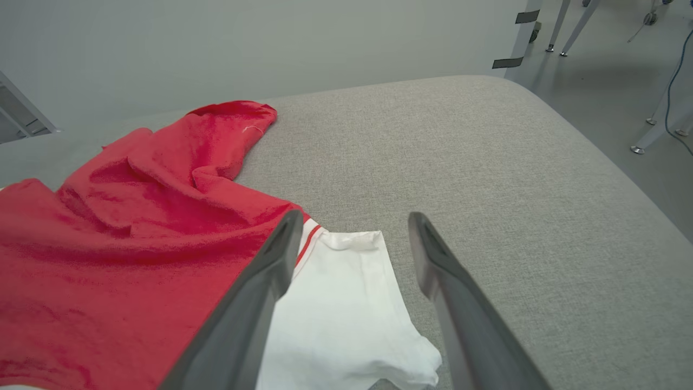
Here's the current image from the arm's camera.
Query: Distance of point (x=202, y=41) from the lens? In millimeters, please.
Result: 537
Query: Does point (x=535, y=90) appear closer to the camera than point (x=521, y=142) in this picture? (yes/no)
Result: no
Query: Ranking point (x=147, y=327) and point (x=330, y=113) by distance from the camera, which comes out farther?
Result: point (x=330, y=113)
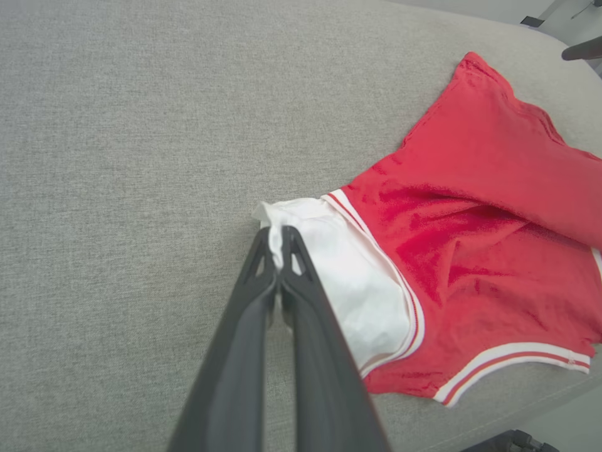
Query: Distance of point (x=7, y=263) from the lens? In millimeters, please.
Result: 153
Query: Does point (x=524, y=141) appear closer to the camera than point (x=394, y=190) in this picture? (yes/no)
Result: no
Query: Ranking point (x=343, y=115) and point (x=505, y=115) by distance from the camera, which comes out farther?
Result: point (x=505, y=115)
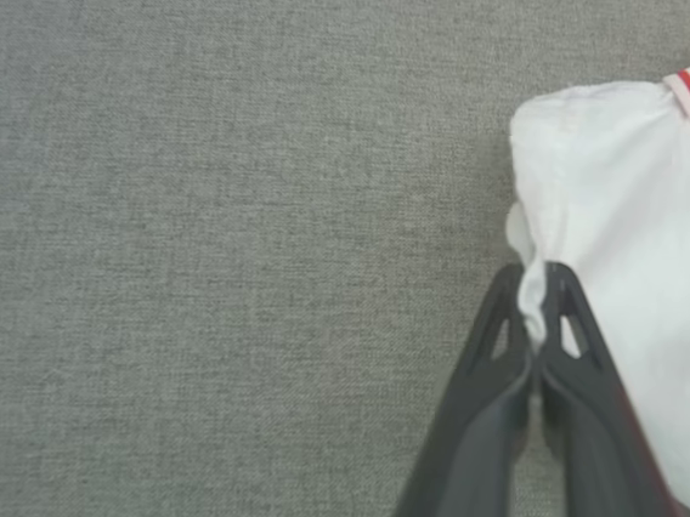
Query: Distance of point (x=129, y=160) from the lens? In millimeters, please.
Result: 200
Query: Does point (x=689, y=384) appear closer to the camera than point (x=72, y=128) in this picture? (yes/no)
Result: yes
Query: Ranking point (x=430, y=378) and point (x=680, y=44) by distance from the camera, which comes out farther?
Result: point (x=680, y=44)
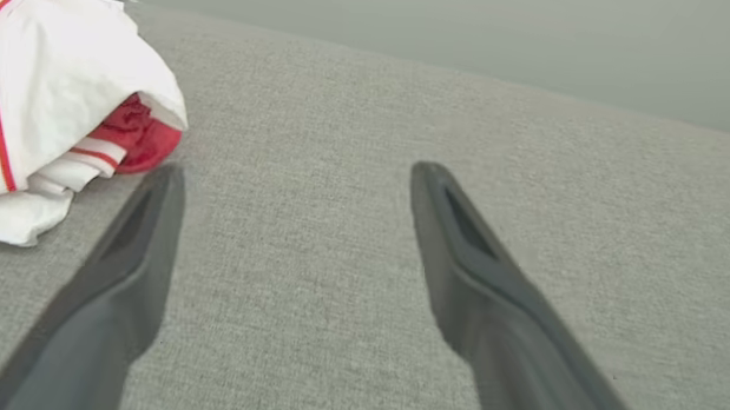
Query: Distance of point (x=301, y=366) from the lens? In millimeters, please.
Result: 226
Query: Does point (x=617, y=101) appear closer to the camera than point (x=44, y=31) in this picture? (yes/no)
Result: no
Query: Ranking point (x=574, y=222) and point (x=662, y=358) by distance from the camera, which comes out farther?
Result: point (x=574, y=222)
